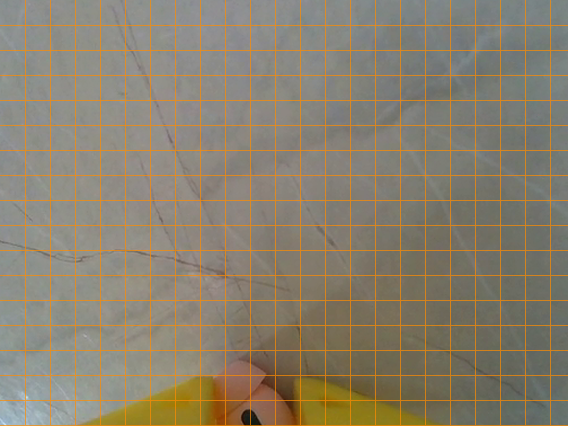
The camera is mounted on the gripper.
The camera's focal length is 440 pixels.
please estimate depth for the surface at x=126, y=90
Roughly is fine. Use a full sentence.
Relative to the camera, the surface at x=126, y=90 sits at a depth of 8 cm.
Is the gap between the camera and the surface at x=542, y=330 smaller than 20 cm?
yes
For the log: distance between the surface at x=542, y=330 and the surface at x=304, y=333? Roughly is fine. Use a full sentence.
The surface at x=542, y=330 and the surface at x=304, y=333 are 4 cm apart.
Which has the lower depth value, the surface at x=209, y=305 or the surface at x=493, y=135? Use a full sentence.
Of the surface at x=493, y=135 and the surface at x=209, y=305, the one nearer the lens is the surface at x=493, y=135.
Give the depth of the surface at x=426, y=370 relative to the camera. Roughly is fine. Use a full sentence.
The surface at x=426, y=370 appears at a camera distance of 8 cm.
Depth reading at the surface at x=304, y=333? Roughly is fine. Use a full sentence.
The image puts the surface at x=304, y=333 at a depth of 9 cm.
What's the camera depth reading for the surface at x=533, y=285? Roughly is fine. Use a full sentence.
Seen from the camera, the surface at x=533, y=285 lies at a depth of 7 cm.
